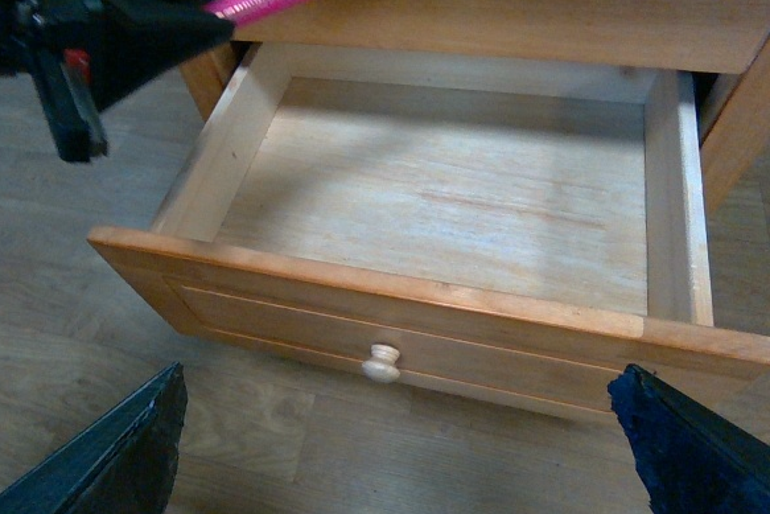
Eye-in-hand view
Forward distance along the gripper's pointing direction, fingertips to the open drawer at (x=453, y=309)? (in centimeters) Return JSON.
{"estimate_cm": 13.9}
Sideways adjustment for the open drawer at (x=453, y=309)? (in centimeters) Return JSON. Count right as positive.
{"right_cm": 4.4}
